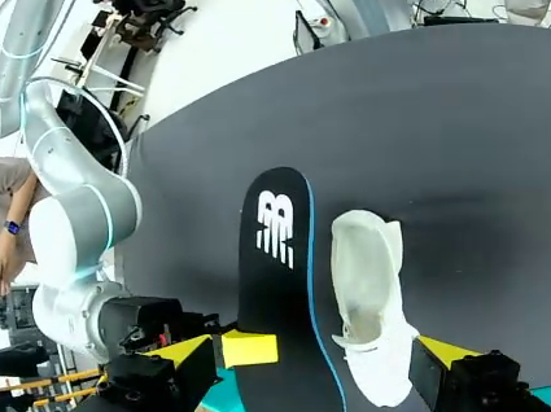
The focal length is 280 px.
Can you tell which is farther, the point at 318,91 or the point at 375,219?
the point at 318,91

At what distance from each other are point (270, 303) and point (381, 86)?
40.9cm

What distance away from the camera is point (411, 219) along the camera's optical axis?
365mm

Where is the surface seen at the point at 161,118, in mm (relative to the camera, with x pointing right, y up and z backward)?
(-1052, 809, -2269)

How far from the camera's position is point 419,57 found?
1.279 ft

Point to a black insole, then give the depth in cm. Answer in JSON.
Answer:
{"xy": [284, 309], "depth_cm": 18.5}

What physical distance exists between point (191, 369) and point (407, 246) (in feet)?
1.177

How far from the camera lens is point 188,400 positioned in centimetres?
7.3

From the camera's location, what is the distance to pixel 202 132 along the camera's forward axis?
646mm

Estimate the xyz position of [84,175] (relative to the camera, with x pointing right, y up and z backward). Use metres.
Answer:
(-0.267, 0.050, -0.313)

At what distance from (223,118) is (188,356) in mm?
597

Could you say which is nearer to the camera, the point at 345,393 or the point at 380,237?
the point at 380,237

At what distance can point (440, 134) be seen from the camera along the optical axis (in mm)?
358

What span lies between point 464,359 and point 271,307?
5.86 inches

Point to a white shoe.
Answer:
(371, 309)

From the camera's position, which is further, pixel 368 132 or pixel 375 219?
pixel 368 132

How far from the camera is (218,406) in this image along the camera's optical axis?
0.350 meters

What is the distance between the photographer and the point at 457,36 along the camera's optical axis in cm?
35.3

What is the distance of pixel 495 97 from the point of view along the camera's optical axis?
31.0 cm
